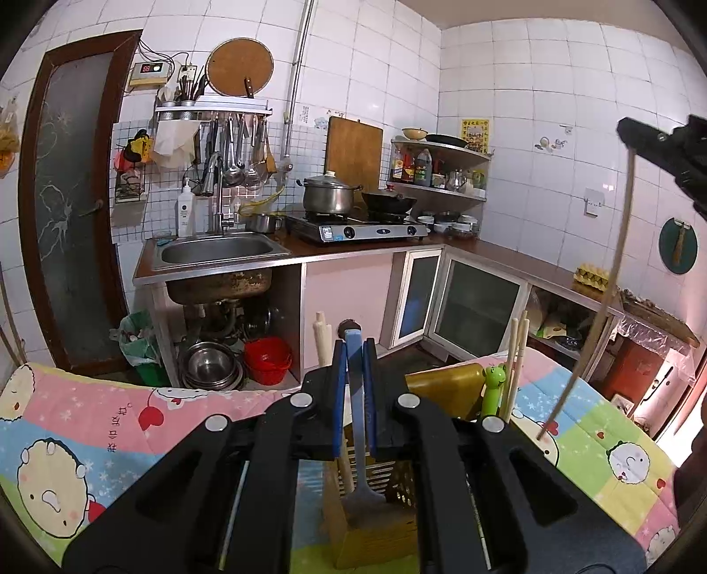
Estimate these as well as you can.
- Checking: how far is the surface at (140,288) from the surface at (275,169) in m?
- I get 0.9 m.
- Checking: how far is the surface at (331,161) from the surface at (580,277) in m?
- I get 1.6 m.
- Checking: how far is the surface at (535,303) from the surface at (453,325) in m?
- I get 0.5 m.
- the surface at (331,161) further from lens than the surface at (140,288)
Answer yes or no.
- yes
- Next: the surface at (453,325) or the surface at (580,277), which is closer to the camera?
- The surface at (580,277) is the nearer one.
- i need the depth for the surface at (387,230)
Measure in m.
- Looks like 1.3 m.
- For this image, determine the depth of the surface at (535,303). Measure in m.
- About 1.2 m.
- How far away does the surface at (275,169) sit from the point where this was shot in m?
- Around 1.3 m.
